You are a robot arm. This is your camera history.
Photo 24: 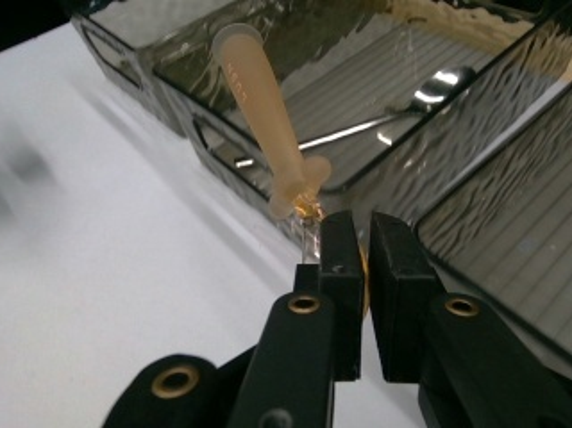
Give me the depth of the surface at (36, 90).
40.5 cm

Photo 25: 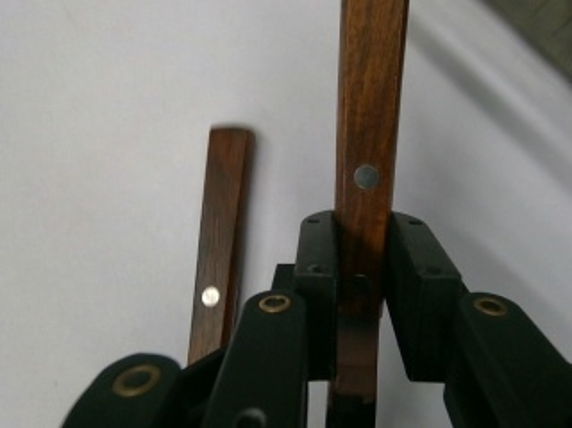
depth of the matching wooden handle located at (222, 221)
13.6 cm

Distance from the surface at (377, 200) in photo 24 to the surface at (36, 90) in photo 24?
38.3 cm

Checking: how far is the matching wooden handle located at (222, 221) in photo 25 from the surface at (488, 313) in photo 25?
9.3 cm

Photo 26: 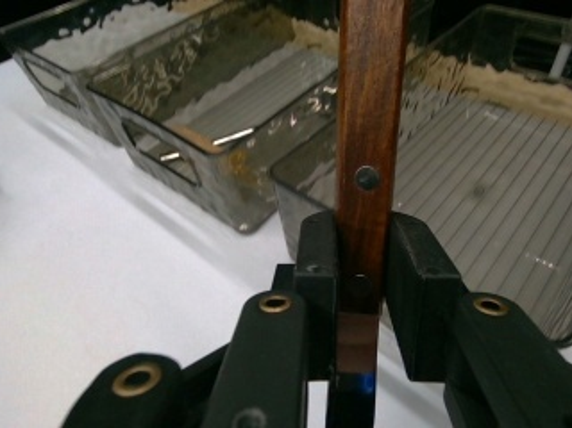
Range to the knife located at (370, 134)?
8.1 cm

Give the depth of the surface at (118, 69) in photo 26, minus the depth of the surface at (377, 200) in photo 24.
15.5 cm

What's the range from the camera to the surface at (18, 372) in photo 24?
22.0 cm

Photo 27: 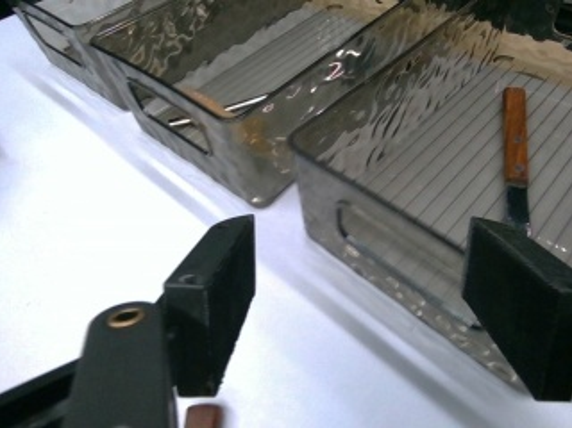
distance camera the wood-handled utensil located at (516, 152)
24.6 cm

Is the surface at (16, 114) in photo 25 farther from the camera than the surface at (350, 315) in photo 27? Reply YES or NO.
NO

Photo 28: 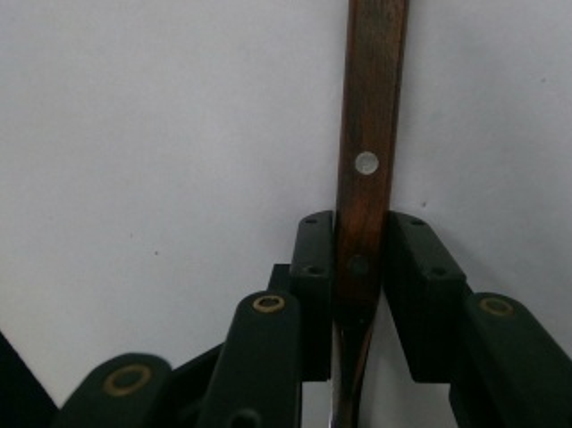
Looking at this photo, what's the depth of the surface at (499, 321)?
5.9 cm

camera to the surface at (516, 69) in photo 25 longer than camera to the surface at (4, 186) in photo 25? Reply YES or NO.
NO

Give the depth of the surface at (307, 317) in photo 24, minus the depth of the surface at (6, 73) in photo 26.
-45.8 cm

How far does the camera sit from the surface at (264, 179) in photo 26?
26.2 cm

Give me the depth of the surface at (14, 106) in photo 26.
46.1 cm

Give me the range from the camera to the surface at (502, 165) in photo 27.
25.2 cm

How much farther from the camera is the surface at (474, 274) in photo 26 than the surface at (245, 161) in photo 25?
8.9 cm

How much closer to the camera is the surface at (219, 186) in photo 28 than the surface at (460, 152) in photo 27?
15.3 cm

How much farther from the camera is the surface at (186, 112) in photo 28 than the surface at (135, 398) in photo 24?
6.0 cm

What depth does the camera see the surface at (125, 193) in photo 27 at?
29.2 cm

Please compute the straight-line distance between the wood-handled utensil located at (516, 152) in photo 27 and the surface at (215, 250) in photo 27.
23.9 cm

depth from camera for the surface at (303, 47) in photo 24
31.8 cm

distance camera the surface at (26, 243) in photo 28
12.0 cm

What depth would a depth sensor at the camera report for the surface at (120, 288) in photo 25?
14.7 cm

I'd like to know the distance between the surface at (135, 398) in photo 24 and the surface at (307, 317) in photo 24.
2.7 cm

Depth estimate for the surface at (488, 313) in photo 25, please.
6.3 cm

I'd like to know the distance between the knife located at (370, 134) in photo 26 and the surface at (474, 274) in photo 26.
18.6 cm

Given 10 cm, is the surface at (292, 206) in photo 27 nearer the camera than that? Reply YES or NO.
NO

